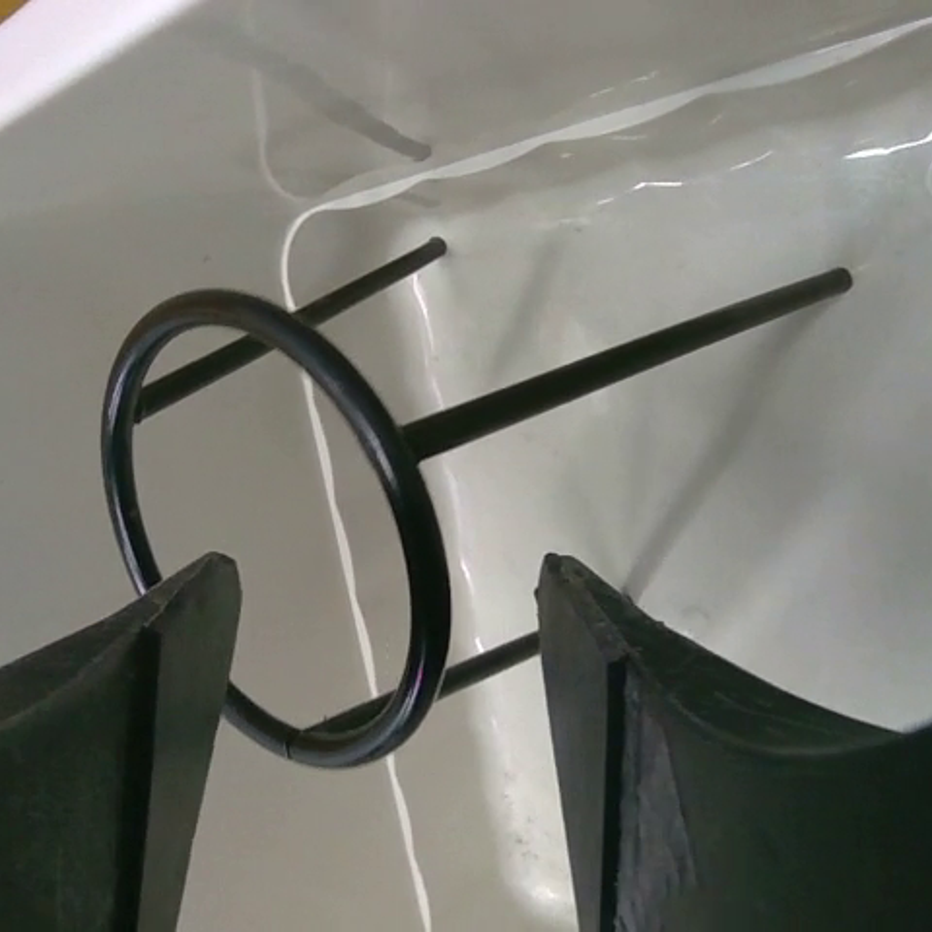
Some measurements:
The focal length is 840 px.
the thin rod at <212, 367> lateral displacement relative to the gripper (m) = left by 0.044
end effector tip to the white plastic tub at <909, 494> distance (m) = 0.122
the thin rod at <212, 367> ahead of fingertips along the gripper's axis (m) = 0.070
